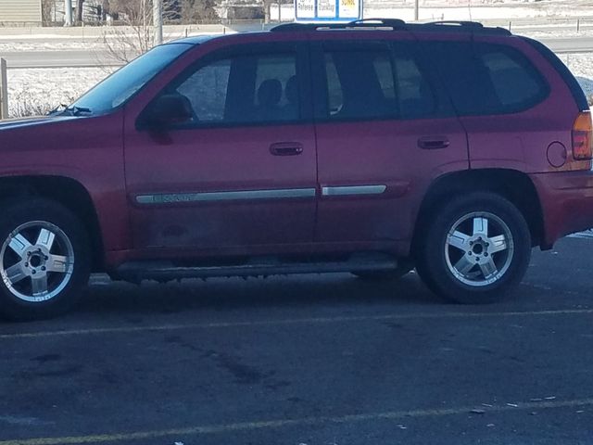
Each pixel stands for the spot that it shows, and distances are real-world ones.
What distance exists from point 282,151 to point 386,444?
2.96 m

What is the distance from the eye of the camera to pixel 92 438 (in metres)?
5.26

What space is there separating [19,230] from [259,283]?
254cm

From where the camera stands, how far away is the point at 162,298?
8633 millimetres

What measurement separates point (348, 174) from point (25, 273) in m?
2.27

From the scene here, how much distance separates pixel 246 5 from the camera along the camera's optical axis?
5759 cm

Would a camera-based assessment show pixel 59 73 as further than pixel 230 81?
Yes

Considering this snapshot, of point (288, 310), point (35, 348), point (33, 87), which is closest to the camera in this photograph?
point (35, 348)

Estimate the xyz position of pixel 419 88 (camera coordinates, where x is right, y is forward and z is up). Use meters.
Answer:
(0.89, 8.21, 0.97)

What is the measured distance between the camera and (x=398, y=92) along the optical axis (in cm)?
815

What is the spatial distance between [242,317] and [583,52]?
33.3 m

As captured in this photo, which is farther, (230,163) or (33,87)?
(33,87)

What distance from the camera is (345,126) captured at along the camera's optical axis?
7.90m

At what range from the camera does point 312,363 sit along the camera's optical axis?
21.7 ft

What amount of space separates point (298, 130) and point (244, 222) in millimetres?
742

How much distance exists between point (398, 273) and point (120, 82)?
9.09ft

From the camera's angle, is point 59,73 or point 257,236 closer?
point 257,236

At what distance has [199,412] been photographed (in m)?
5.67

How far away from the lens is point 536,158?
820cm

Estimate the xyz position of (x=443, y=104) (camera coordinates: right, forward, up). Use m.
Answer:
(1.06, 8.20, 0.85)

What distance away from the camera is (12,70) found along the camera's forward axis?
32.1 meters

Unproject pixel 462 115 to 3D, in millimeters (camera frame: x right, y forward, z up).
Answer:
(1199, 8195, 772)

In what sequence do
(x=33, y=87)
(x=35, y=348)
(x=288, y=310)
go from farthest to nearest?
(x=33, y=87), (x=288, y=310), (x=35, y=348)
